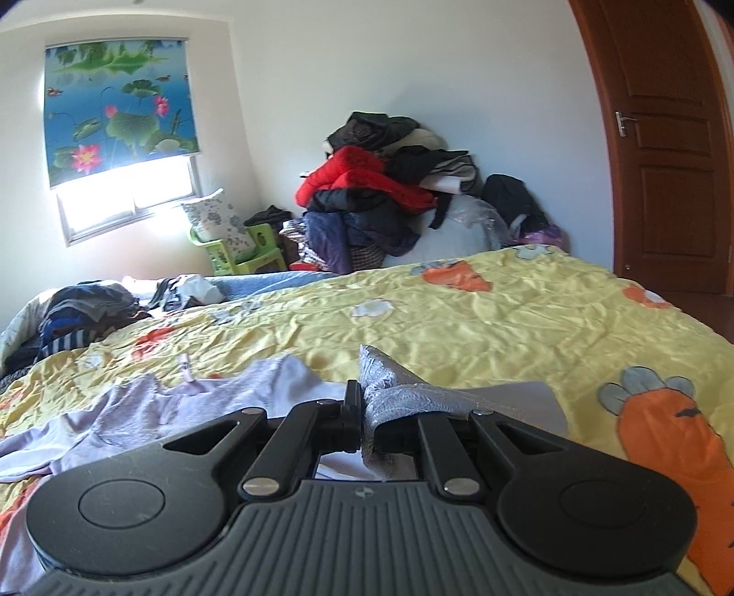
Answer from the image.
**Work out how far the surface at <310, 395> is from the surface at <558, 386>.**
22.6 cm

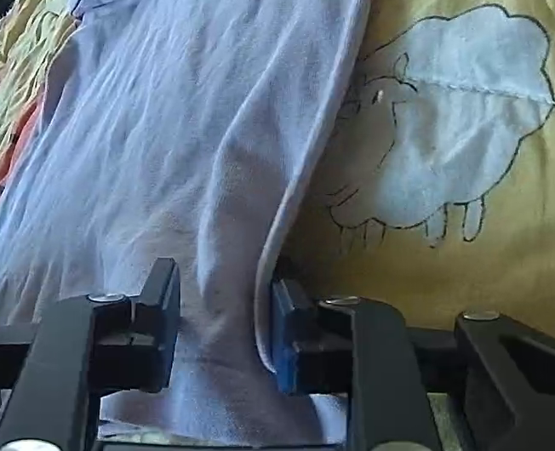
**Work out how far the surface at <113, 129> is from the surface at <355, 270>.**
18.2 cm

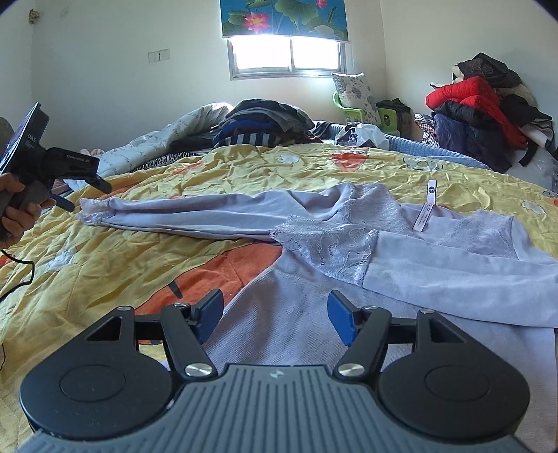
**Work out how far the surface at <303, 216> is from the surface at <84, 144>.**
223.0 cm

